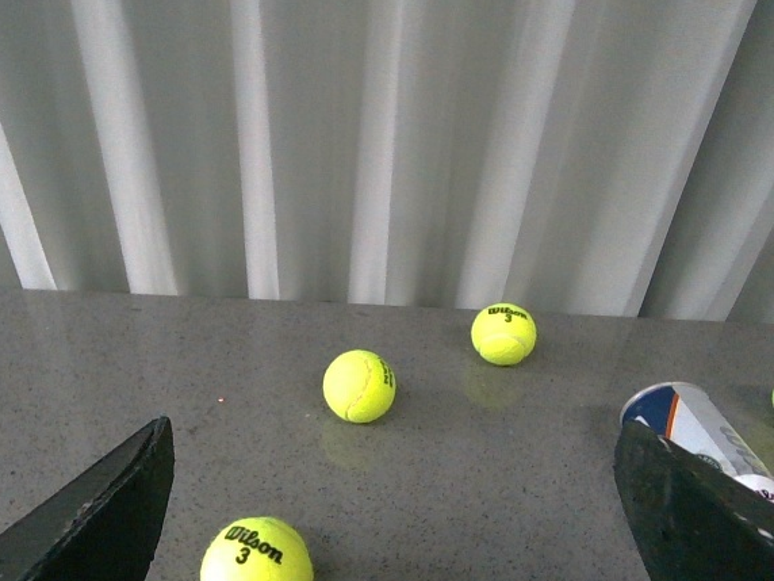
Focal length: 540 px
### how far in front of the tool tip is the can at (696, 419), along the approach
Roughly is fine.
approx. 22 cm

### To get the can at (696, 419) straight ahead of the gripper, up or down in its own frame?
down

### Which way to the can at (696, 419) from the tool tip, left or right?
right

